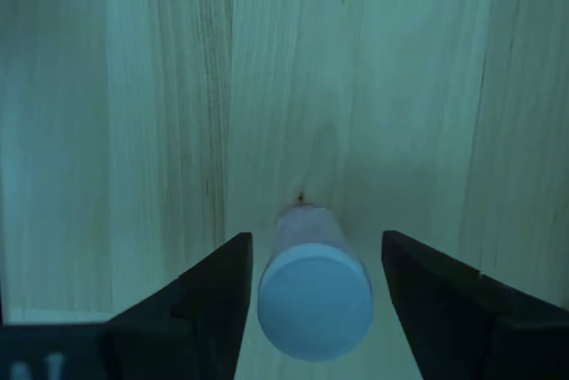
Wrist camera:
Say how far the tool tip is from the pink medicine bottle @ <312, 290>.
approximately 33mm

